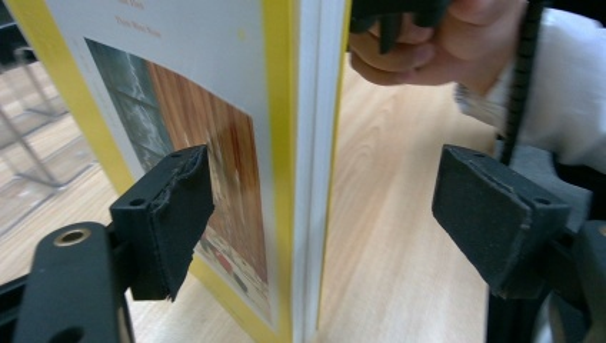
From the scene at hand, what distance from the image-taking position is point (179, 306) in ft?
0.63

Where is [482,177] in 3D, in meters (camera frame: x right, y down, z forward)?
(0.046, 0.002, 0.080)

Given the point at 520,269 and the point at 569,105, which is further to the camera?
the point at 569,105

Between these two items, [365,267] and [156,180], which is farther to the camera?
[365,267]

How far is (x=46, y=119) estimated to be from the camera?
0.33 metres

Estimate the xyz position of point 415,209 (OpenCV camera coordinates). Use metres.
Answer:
(0.092, 0.031, 0.254)

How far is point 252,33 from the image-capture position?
0.07m

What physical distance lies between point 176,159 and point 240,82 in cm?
2.9

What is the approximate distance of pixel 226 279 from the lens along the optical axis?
0.17 meters

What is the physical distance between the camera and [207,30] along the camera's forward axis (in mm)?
78

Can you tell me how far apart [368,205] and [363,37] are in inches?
5.25

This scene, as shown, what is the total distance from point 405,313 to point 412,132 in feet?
0.66

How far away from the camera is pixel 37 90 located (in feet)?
1.04

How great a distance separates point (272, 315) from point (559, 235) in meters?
0.12

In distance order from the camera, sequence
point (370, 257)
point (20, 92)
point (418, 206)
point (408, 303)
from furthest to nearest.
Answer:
1. point (20, 92)
2. point (418, 206)
3. point (370, 257)
4. point (408, 303)

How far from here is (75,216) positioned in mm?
239

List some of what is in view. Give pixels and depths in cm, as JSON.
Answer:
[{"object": "book", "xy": [243, 143], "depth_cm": 8.4}]

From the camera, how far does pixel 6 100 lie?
13.68 inches
